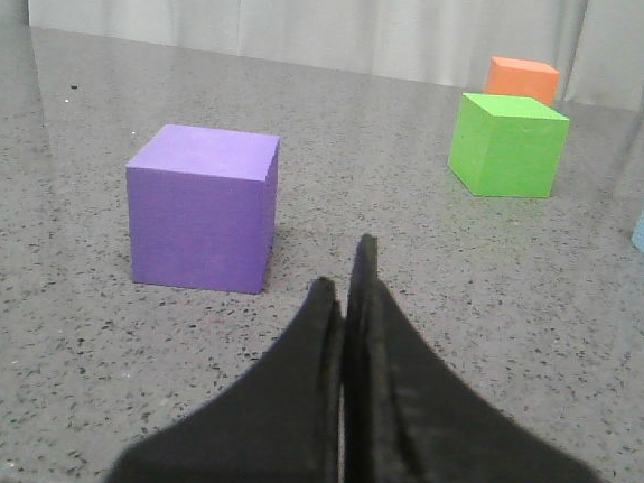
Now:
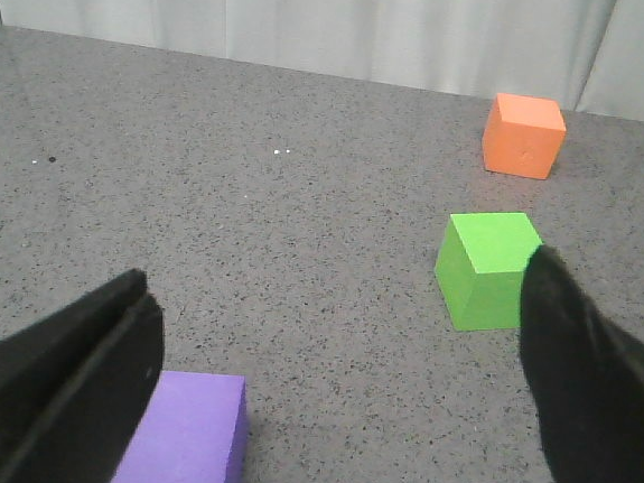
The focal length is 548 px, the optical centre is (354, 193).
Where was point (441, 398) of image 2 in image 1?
[467, 228]
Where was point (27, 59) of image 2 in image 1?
[51, 43]
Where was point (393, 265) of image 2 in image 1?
[407, 160]
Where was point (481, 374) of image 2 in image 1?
[504, 219]
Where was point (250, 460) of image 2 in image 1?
[278, 248]
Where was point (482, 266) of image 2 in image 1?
[498, 111]
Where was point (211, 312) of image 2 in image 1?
hidden
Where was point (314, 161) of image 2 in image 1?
[324, 107]
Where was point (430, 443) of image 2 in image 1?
[460, 251]
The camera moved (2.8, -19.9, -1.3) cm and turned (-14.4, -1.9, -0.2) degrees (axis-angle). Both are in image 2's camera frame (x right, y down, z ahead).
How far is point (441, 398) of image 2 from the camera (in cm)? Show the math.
Match in image 1: (467, 228)
Lens distortion: small
Corrected for the turn = (467, 228) rotated by (14.4, 1.9, 0.2) degrees = (488, 89)
Parallax in y = 89 − 398 = -309 px
Pixels from centre = 89 − 193 = -104 px
Depth = (focal length × move down − pixels from centre × move ahead) ÷ parallax = (548 × (-19.9) − (-104) × (-1.3)) ÷ (-309) = (-10905.2 − 135.2) ÷ (-309) = -11040.4 ÷ (-309) = 35.7 cm
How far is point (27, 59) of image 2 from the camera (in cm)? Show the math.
Match in image 1: (51, 43)
Lens distortion: small
Corrected for the turn = (51, 43) rotated by (14.4, 1.9, 0.2) degrees = (44, -116)
Parallax in y = -116 − 59 = -175 px
Pixels from centre = -116 − 193 = -309 px
Depth = (focal length × move down − pixels from centre × move ahead) ÷ parallax = (548 × (-19.9) − (-309) × (-1.3)) ÷ (-175) = (-10905.2 − 401.7) ÷ (-175) = -11306.9 ÷ (-175) = 64.6 cm
